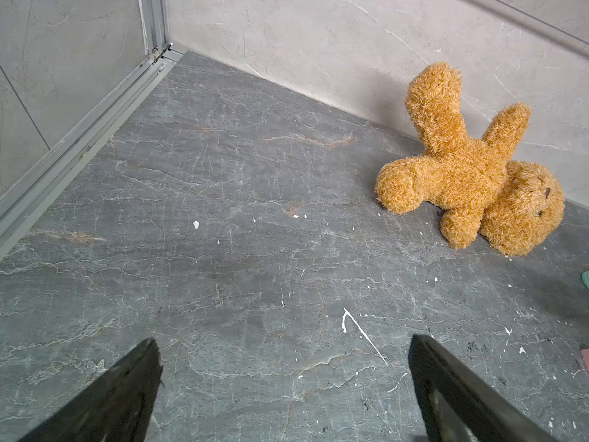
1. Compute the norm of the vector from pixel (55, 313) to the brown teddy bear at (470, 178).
521 mm
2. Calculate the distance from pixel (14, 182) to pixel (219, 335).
319 mm
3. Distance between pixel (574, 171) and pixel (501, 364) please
502 mm
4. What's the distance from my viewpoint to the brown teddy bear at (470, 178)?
391 mm
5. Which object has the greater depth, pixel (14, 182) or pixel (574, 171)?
Pixel (574, 171)
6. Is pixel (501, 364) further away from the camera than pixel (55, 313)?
Yes
